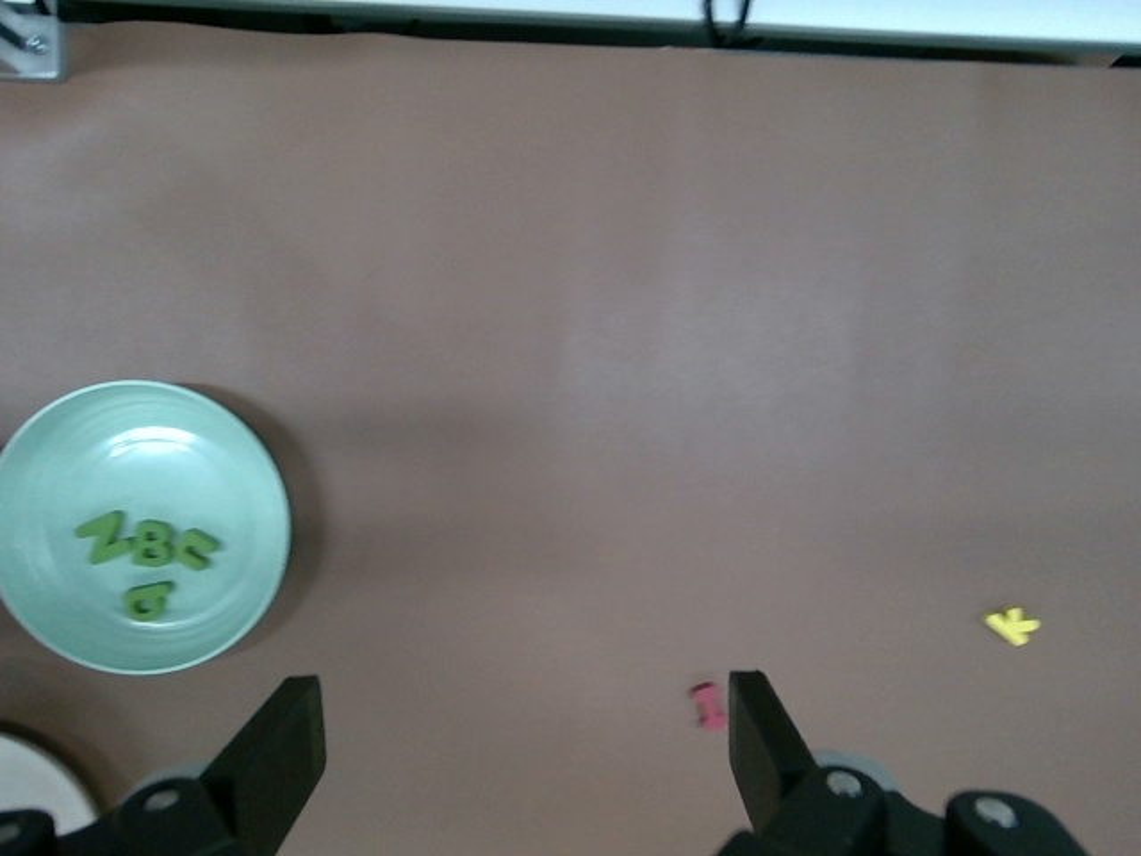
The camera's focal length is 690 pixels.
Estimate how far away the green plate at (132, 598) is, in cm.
46.7
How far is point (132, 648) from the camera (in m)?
0.472
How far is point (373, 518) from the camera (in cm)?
49.0
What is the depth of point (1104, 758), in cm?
52.1
